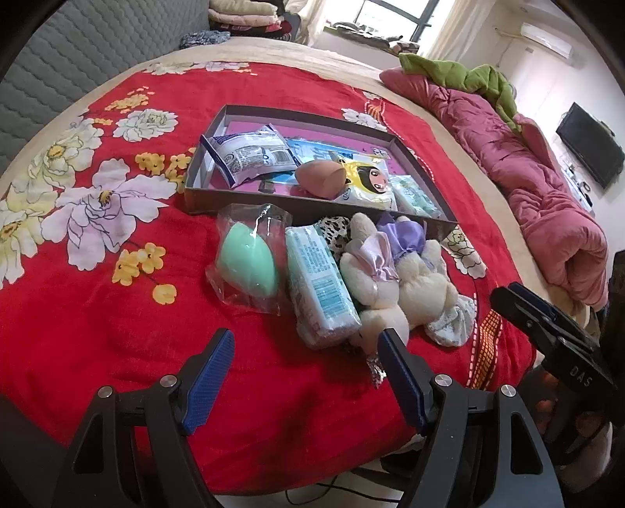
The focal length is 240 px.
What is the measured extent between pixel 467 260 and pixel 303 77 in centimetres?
58.5

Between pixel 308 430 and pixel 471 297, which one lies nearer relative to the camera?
pixel 308 430

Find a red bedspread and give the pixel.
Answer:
(97,312)

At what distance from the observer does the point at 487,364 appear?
0.196m

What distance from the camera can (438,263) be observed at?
0.198m

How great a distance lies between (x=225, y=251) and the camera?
15.5 cm

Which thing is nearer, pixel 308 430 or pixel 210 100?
pixel 308 430

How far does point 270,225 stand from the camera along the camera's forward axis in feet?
0.569

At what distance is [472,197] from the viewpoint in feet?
1.319

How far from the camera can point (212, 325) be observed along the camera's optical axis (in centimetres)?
15.6

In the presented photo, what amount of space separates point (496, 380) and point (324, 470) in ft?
0.714

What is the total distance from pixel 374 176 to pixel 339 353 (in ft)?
0.695

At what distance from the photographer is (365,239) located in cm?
16.0

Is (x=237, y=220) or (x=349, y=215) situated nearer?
(x=237, y=220)

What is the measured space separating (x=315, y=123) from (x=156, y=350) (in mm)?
382

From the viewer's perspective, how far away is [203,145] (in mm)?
215

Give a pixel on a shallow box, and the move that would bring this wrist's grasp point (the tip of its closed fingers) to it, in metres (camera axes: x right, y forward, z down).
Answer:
[312, 205], offset (0.004, 0.076, -0.089)

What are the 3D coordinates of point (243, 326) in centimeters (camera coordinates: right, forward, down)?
(-4.6, 16.3, 4.1)

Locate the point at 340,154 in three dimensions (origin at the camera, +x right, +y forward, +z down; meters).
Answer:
(0.041, 0.285, -0.146)
